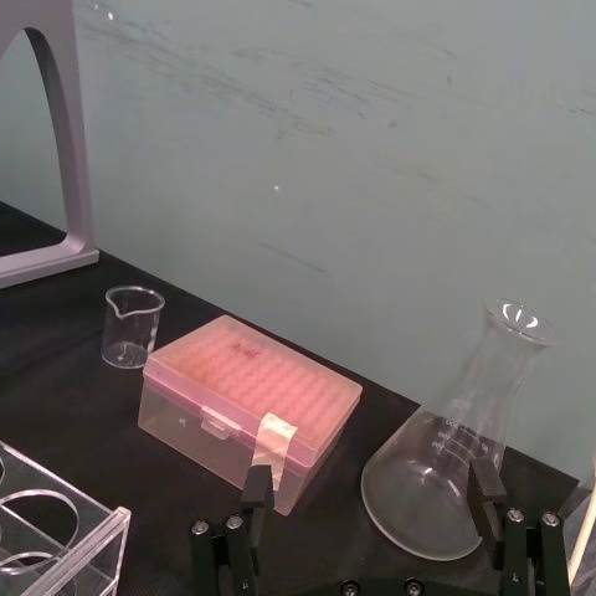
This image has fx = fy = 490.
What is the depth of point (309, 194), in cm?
68.0
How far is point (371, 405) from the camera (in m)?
0.406
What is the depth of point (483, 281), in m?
0.640
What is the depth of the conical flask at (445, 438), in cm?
28.8
